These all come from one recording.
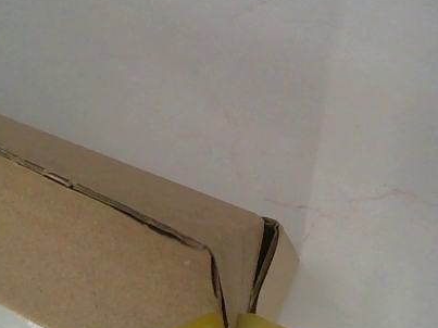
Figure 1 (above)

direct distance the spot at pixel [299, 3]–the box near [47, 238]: 257 millimetres.
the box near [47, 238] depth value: 121 millimetres.
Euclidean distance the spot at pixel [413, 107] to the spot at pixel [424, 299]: 120 millimetres.
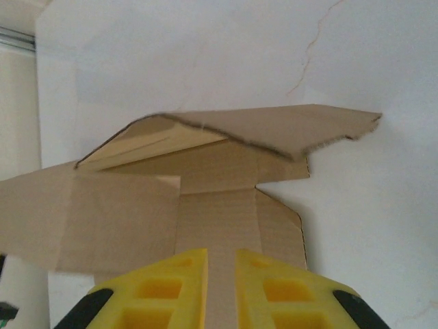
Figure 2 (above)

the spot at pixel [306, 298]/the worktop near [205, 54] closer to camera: The spot at pixel [306, 298].
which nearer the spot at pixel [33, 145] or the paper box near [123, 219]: The paper box near [123, 219].
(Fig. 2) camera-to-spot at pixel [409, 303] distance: 173 millimetres.
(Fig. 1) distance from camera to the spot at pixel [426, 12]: 289 millimetres.
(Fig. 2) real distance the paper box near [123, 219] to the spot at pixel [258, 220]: 149 millimetres.
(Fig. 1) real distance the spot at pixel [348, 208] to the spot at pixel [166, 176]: 122 millimetres.
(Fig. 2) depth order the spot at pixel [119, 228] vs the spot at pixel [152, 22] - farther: The spot at pixel [152, 22].
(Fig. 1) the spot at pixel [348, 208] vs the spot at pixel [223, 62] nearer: The spot at pixel [348, 208].
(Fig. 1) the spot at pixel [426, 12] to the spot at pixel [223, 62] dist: 143 millimetres.
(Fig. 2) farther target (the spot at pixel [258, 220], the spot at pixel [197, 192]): The spot at pixel [197, 192].
